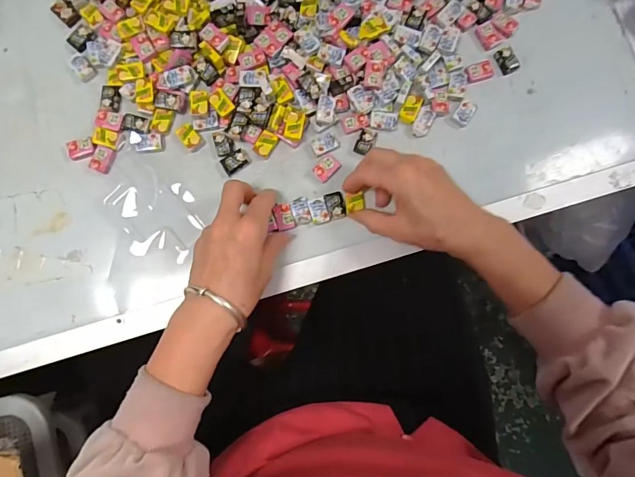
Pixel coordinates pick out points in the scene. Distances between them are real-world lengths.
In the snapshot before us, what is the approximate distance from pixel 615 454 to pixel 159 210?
0.418 metres

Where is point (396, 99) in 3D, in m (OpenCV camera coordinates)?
(0.078, -0.139, 0.405)

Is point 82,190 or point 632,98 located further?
point 632,98

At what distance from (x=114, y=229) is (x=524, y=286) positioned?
369 millimetres

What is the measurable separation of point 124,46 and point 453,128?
34.5cm

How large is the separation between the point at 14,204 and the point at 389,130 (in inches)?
15.03

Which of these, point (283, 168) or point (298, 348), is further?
point (298, 348)

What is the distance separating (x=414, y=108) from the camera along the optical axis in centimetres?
41.2

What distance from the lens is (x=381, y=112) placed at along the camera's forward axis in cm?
40.9

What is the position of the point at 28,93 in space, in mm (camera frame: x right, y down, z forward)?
(-296, -148, 399)

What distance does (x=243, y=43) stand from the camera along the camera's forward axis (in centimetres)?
40.3

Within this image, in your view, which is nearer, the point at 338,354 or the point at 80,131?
the point at 80,131

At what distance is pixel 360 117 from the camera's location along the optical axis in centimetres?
40.7

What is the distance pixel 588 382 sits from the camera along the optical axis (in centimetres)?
28.9

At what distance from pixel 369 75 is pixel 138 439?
1.199 ft

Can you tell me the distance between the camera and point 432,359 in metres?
0.452

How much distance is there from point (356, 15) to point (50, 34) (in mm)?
316

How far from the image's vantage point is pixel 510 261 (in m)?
0.318

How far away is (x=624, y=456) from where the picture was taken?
0.946 feet

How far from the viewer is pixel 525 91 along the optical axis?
1.402 feet

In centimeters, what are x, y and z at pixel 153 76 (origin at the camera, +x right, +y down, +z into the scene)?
(-16.7, -16.4, 40.1)
